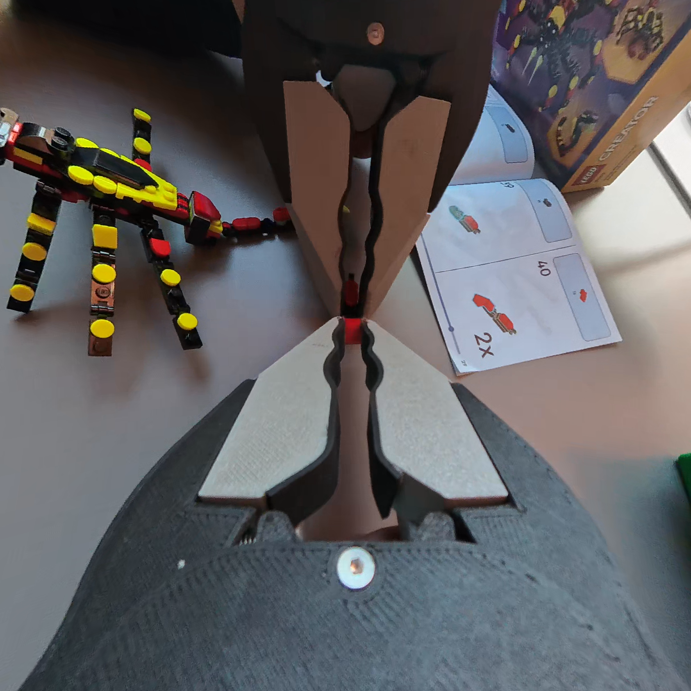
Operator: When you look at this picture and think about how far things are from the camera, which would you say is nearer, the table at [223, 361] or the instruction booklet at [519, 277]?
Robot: table
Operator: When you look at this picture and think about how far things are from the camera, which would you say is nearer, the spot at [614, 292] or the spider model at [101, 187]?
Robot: spider model at [101, 187]
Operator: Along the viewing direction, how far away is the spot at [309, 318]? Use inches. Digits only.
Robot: 7.0
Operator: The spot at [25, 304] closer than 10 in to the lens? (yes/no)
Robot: yes
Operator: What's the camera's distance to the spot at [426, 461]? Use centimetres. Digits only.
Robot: 7.0
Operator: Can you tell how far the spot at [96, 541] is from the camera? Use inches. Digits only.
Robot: 5.2
